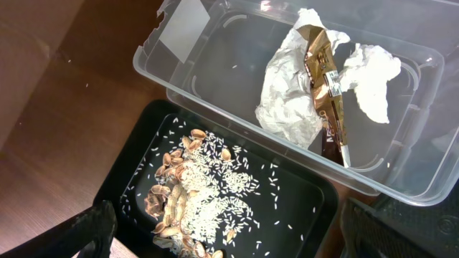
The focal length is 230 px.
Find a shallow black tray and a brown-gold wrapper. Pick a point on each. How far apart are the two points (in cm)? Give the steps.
Shallow black tray: at (308, 196), depth ≈ 28.1 cm
Brown-gold wrapper: at (319, 64), depth ≈ 27.0 cm
Difference in the image plane ≈ 15.7 cm
Depth difference = 28.1 − 27.0 = 1.1 cm
Distance = √(difference in the image plane² + depth difference²) = √(15.7² + 1.1²) = 15.7 cm
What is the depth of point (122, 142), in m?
0.373
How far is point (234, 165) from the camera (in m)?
0.314
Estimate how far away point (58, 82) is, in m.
0.447
